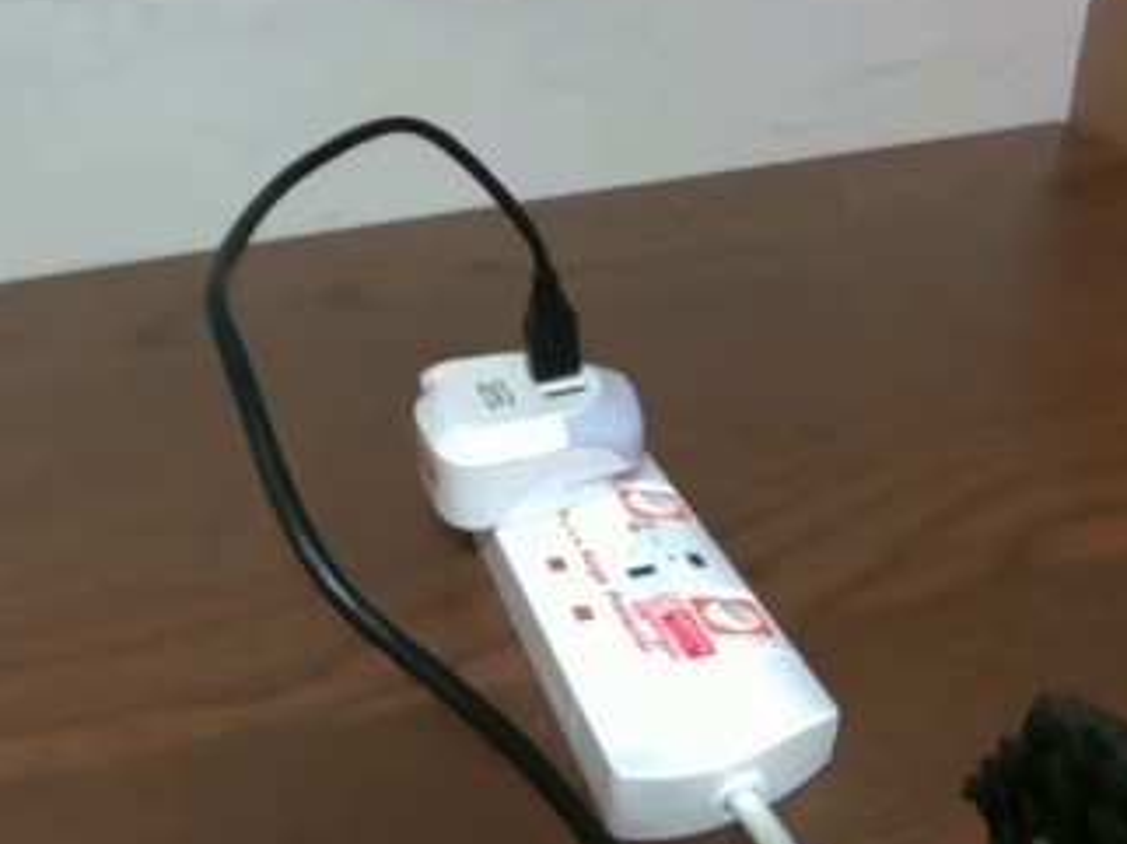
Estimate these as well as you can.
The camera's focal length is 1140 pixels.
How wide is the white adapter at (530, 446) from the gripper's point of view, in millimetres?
68 mm.
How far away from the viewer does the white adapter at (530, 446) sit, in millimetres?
341 mm.
